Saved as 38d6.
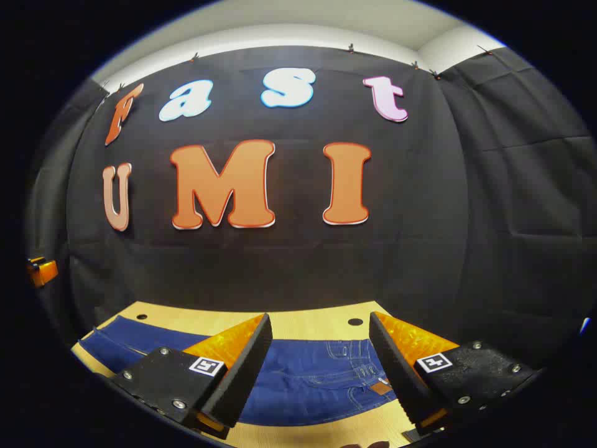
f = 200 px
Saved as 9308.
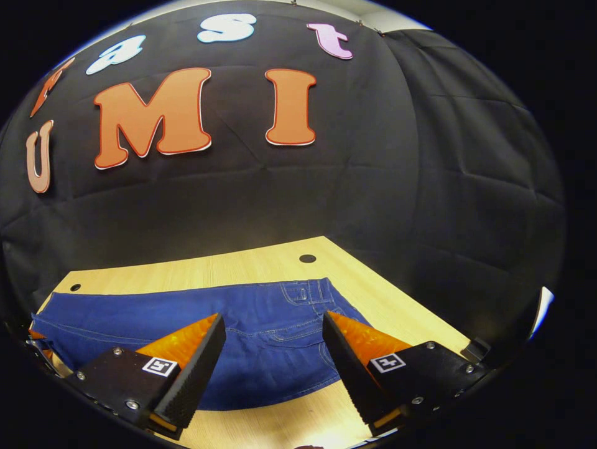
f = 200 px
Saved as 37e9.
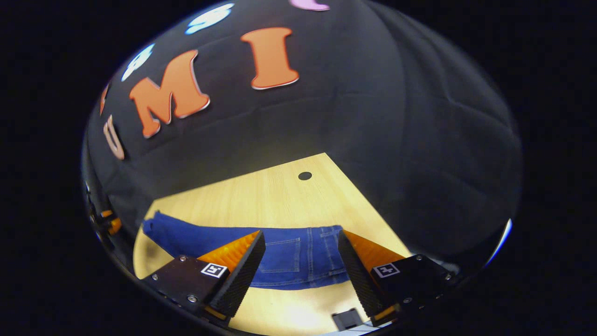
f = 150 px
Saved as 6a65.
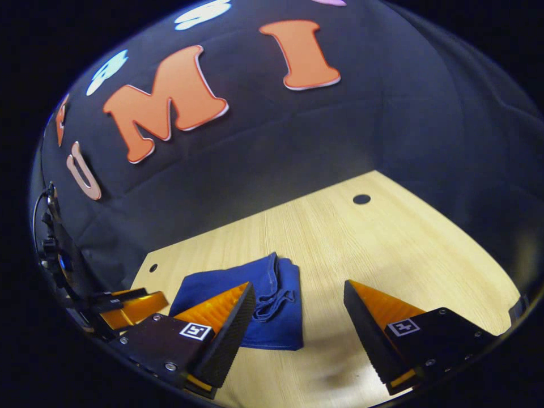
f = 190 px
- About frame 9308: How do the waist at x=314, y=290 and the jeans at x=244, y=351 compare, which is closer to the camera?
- The jeans.
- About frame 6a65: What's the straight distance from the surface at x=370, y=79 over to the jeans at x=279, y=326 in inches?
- About 30.0 in.
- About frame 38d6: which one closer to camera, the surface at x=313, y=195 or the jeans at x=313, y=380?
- The jeans at x=313, y=380.
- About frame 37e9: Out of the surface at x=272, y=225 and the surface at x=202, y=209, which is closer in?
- The surface at x=272, y=225.
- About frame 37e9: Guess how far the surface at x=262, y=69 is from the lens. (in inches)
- About 10.0 in.
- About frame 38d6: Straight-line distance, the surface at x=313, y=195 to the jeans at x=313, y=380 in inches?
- About 21.5 in.
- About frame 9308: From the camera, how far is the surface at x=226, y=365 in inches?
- About 8.5 in.
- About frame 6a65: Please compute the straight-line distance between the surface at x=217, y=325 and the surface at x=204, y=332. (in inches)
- About 0.7 in.
